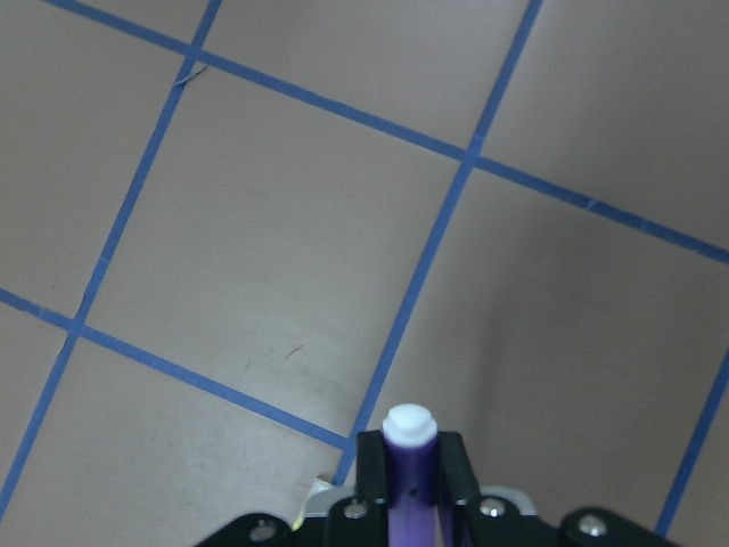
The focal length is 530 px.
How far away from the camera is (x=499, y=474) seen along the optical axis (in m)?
0.40

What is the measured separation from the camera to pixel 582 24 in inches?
16.29

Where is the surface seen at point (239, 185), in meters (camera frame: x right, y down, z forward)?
(-0.102, -0.072, 0.423)

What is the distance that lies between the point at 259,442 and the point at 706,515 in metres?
0.34

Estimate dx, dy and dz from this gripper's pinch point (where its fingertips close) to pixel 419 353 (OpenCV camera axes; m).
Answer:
(0.028, 0.003, 0.250)

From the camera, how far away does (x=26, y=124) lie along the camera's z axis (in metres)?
0.44

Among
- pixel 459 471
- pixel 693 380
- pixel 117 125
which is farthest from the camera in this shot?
pixel 117 125

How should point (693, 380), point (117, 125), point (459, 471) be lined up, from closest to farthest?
point (459, 471) → point (693, 380) → point (117, 125)

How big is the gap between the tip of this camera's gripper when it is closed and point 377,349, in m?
0.25

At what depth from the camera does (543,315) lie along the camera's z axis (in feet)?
1.33

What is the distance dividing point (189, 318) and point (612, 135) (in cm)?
36.1

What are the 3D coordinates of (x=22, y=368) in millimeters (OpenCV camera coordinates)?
(-280, 75, 427)

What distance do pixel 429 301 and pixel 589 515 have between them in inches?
11.95

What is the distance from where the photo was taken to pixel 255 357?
417 millimetres

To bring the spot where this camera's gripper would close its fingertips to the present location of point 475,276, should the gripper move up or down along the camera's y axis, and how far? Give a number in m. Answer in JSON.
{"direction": "up", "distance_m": 0.057}

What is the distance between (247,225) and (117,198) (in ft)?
0.36

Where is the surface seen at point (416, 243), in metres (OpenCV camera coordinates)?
(0.038, -0.025, 0.414)

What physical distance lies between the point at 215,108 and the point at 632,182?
13.12 inches

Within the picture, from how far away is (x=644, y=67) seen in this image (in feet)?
1.34

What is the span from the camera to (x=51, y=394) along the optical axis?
0.42 meters

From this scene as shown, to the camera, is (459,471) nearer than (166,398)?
Yes

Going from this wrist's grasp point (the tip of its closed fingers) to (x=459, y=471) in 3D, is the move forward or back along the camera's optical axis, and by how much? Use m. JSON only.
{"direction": "back", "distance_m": 0.031}

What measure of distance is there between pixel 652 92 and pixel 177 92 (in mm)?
376

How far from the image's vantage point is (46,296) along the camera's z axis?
0.43 metres

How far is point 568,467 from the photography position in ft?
1.31

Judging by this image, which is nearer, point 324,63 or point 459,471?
point 459,471

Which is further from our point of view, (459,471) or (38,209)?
(38,209)
